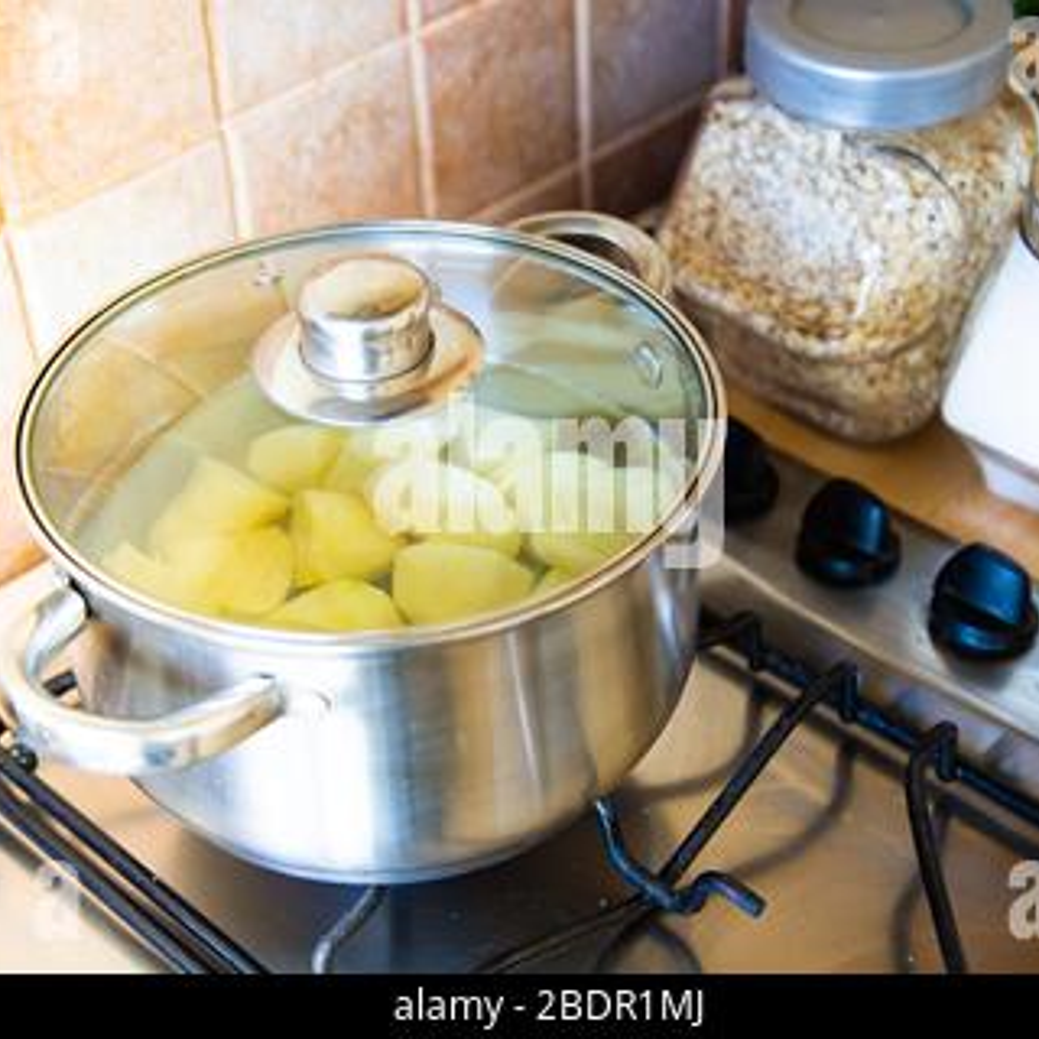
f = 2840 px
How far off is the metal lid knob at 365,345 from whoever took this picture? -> The camera is 992 mm from the metal lid knob at 365,345.
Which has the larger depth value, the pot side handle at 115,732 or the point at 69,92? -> The point at 69,92 is the more distant one.
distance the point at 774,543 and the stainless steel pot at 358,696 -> Somewhere around 322 mm.
